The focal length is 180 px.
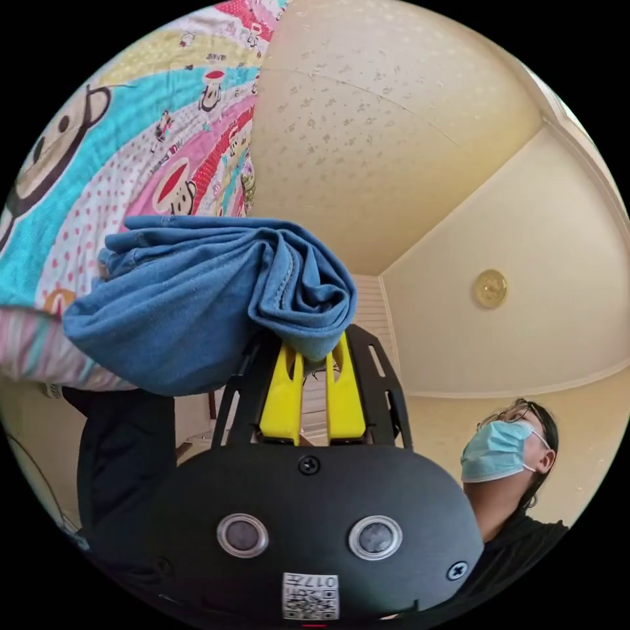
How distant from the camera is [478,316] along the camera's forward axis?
5.929 feet

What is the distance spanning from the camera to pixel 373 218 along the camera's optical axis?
241.5cm

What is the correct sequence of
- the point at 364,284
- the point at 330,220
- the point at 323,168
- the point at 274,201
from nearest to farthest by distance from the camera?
the point at 323,168
the point at 274,201
the point at 330,220
the point at 364,284

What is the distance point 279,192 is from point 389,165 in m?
1.326

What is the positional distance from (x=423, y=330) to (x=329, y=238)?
214.0 cm

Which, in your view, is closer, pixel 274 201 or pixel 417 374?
pixel 274 201

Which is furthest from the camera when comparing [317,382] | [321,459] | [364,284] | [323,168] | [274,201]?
[364,284]

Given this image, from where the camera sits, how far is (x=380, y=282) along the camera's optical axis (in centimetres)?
398.0

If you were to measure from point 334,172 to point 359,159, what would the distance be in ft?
1.049

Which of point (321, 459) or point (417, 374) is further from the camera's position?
point (417, 374)

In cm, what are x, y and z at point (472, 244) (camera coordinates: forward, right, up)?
(182.5, 208.1, 104.0)

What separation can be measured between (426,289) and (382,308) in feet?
4.029

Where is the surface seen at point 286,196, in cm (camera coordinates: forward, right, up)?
(193.8, -37.2, 152.8)

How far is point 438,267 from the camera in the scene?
2.417 m

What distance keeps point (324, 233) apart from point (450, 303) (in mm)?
2155

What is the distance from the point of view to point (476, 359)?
5.897 feet

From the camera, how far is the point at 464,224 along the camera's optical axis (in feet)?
6.146

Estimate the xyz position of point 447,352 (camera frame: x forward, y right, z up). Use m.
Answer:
(2.244, 1.864, -0.428)

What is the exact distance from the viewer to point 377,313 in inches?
149.03

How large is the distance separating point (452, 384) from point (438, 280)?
1.555 m

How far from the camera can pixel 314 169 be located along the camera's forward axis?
1618 mm

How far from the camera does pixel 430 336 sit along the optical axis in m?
2.576
